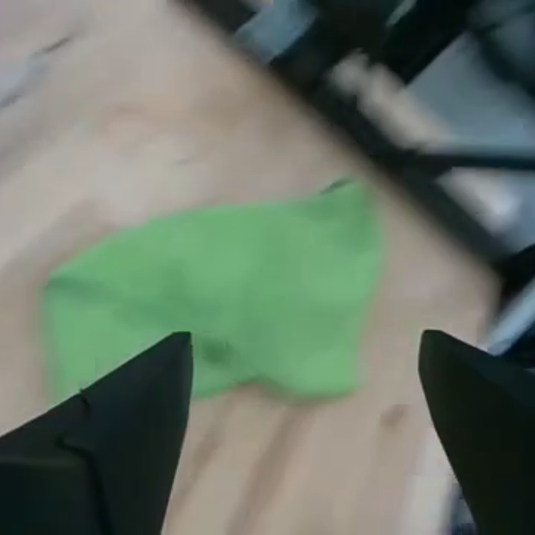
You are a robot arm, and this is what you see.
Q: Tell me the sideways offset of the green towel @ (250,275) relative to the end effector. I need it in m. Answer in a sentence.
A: Lining my fingers up with the green towel @ (250,275) takes a sideways move of 0.025 m left.
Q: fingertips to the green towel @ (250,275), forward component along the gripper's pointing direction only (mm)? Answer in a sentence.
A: Looking down the gripper's axis, the fingertips are behind the green towel @ (250,275) by 303 mm.
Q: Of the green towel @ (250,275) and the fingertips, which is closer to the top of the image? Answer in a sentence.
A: The green towel @ (250,275) is nearer the top of the image than the fingertips.
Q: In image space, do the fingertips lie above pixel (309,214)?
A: No.
